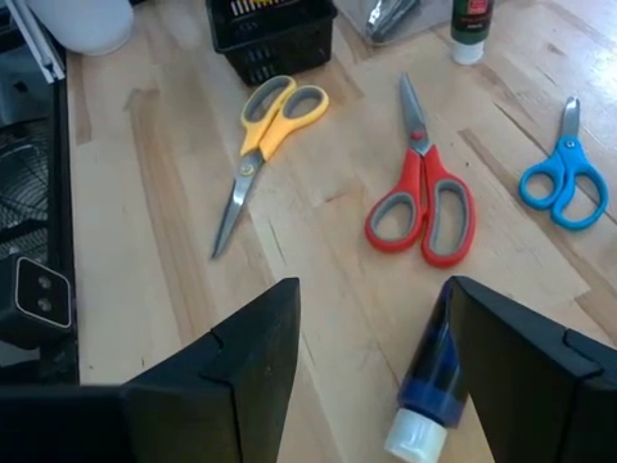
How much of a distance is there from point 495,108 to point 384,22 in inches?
6.34

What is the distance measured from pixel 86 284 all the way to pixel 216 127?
0.558 ft

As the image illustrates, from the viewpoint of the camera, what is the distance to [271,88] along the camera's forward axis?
1.310 feet

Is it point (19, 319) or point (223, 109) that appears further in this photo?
point (223, 109)

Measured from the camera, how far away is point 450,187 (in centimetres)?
29.6

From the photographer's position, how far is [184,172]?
0.368 metres

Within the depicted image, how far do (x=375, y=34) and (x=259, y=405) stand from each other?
42.1cm

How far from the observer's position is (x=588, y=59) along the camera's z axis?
34.1 centimetres

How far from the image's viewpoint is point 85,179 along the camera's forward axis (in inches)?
15.35

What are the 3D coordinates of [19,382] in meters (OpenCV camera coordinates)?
(-0.191, 0.100, 0.293)

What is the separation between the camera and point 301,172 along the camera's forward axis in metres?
0.340

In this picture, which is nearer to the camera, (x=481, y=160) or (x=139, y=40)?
(x=481, y=160)

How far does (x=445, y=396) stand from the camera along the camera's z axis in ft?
0.662

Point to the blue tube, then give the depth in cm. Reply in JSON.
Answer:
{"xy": [435, 374], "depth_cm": 20.8}

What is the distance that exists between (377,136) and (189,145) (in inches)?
6.62

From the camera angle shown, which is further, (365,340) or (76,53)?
(76,53)

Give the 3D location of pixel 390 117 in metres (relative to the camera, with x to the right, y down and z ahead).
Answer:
(0.070, -0.097, 0.352)

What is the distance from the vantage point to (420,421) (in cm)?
20.0
